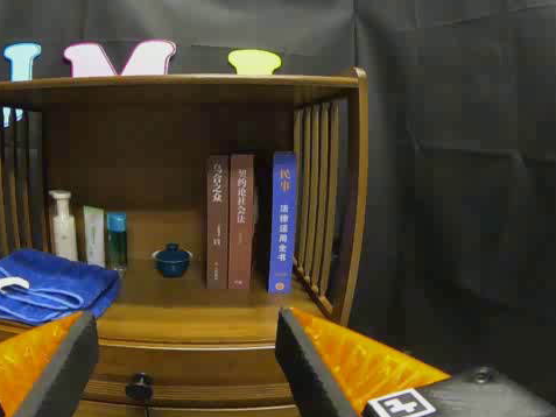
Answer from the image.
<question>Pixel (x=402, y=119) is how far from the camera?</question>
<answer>It's roughly 1.068 m from the lens.</answer>
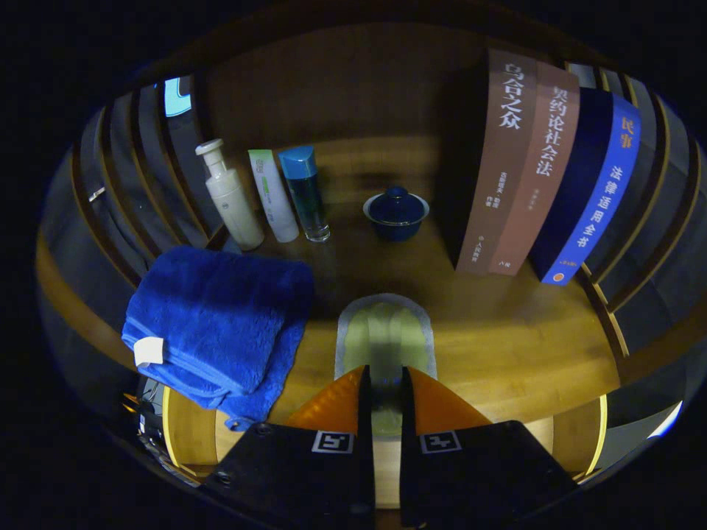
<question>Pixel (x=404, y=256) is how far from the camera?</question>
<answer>It's roughly 0.276 m from the lens.</answer>
